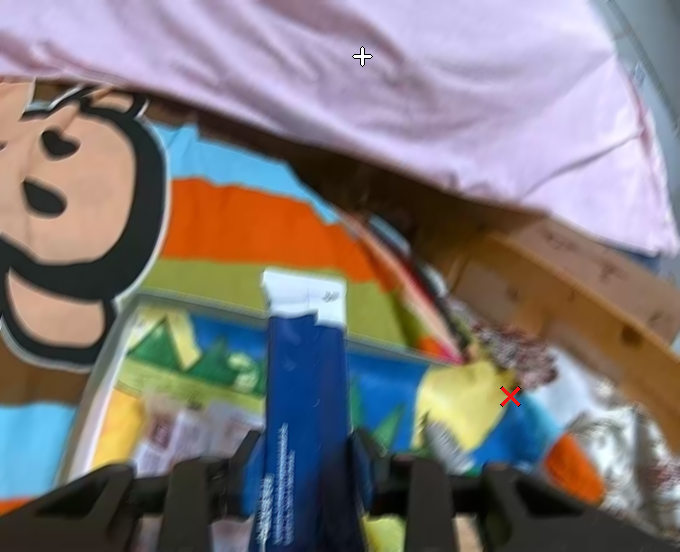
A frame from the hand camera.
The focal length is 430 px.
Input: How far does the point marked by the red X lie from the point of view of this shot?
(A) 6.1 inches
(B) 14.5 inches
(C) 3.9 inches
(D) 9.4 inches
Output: (B) 14.5 inches
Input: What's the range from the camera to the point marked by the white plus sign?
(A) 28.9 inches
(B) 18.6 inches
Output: (B) 18.6 inches
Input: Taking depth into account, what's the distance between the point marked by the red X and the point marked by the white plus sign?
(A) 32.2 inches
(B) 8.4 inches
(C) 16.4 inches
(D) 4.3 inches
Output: (C) 16.4 inches
